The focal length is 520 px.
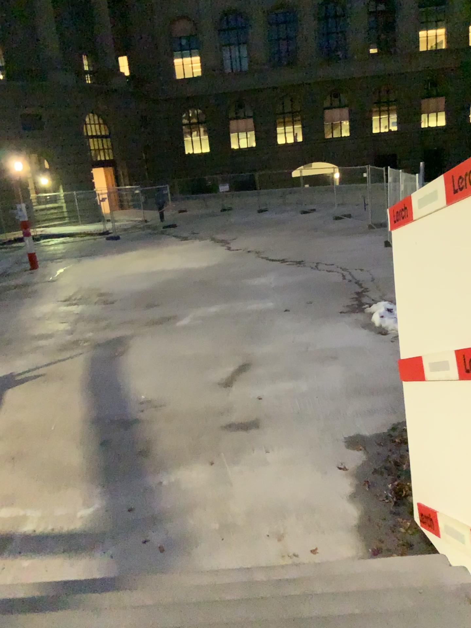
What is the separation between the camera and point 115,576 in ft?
9.94

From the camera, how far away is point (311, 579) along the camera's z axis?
8.98 ft

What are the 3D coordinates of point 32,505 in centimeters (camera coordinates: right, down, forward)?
(-160, 156, 412)

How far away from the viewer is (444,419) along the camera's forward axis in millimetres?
2885

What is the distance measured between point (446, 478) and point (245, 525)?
1513mm

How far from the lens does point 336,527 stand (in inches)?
140

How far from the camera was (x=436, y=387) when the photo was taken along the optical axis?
289cm

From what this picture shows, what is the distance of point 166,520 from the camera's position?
3.89m

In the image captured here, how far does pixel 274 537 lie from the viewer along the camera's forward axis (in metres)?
3.54

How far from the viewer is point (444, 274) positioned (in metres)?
2.74

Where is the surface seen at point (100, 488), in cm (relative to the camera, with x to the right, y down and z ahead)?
(-111, 150, 432)

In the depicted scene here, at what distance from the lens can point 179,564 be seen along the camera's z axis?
3.20 meters

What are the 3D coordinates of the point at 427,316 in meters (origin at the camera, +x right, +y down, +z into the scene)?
(1.06, 0.05, 2.87)

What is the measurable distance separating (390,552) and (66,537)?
2.22 metres
